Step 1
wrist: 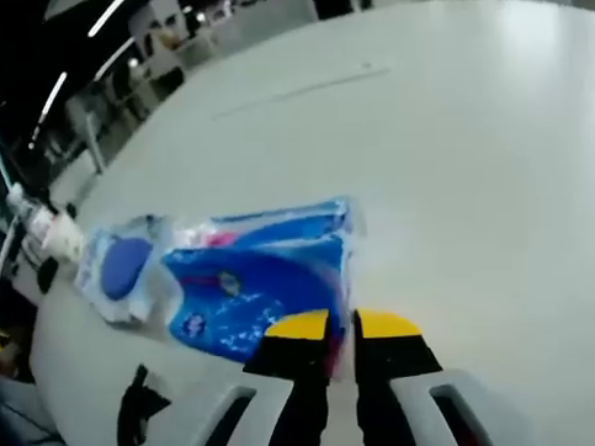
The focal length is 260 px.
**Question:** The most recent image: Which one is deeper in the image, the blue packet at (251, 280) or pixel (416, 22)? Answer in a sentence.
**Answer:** The more distant is pixel (416, 22).

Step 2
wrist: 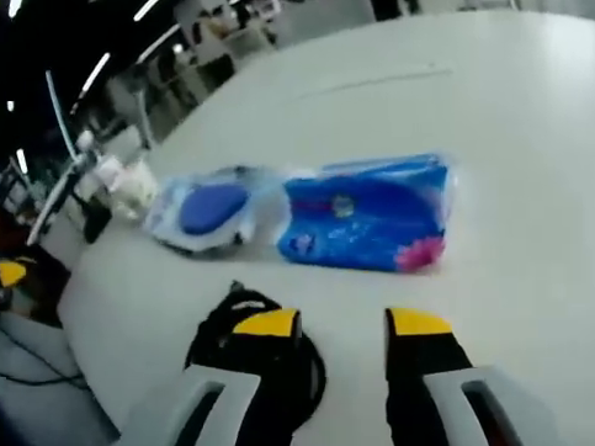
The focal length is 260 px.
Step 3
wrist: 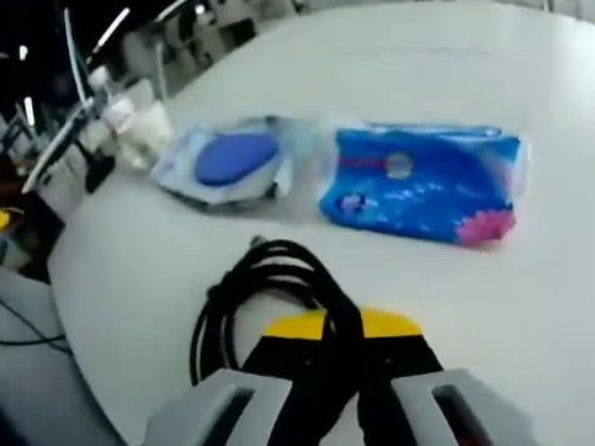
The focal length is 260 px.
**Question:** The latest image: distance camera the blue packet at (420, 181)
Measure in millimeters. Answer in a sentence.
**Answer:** The camera is 157 millimetres from the blue packet at (420, 181).

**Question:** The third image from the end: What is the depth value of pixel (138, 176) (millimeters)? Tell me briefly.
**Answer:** Estimated at 420 millimetres.

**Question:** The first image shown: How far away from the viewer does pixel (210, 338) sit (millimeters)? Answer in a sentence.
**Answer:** Pixel (210, 338) sits about 157 millimetres away.

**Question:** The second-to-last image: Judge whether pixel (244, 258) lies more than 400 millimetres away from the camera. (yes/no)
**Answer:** no

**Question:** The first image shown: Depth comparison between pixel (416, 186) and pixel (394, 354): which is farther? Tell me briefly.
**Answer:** Pixel (416, 186), by depth.

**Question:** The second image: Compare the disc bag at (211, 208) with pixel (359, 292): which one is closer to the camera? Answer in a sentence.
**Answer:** The nearer one is pixel (359, 292).

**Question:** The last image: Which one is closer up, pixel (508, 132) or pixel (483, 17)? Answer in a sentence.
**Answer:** Pretty sure it's pixel (508, 132).

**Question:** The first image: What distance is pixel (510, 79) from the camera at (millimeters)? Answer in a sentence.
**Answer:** The depth is 193 millimetres.

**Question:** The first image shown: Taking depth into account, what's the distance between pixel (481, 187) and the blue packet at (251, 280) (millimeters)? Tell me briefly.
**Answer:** About 166 millimetres, straight-line.

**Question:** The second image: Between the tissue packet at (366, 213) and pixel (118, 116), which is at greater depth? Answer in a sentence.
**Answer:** That would be pixel (118, 116).

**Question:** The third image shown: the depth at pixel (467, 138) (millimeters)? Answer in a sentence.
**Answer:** It's about 141 millimetres away.

